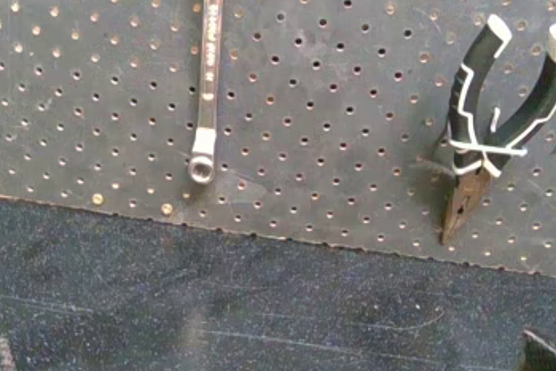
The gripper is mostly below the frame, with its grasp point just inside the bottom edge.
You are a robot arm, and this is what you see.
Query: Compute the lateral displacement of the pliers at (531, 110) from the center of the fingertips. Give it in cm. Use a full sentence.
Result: The side offset from the fingertips to the pliers at (531, 110) works out to 14.0 centimeters right.
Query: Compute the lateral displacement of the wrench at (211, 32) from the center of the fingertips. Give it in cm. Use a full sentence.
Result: The side offset from the fingertips to the wrench at (211, 32) works out to 4.1 centimeters left.
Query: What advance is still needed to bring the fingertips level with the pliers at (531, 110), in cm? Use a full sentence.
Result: Along where the gripper points, the separation between its tips and the pliers at (531, 110) is 20.7 centimeters.
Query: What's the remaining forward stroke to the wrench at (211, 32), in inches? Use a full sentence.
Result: Only counting the approach direction, the wrench at (211, 32) is forward of the fingertip plane by 9.8 inches.
